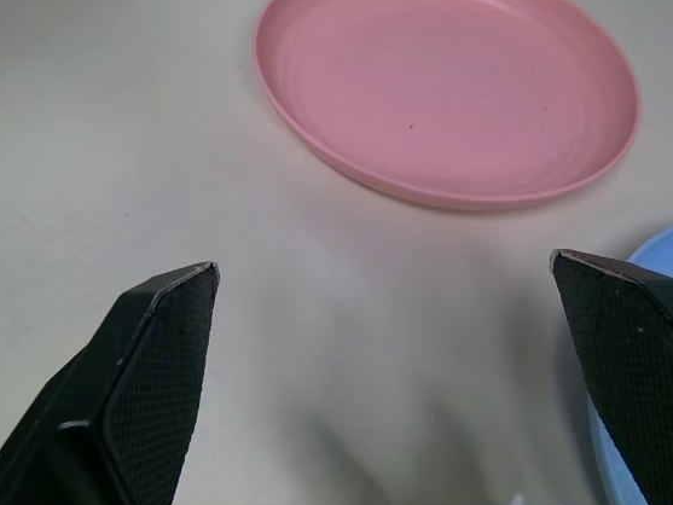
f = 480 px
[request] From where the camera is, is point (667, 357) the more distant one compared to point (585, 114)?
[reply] No.
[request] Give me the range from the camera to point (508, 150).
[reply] Roughly 10 inches.
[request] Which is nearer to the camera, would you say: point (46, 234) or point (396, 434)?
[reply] It looks like point (396, 434) is nearer.
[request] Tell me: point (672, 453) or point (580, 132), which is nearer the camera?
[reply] I'd say point (672, 453).
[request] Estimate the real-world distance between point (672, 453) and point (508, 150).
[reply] Around 8 inches.
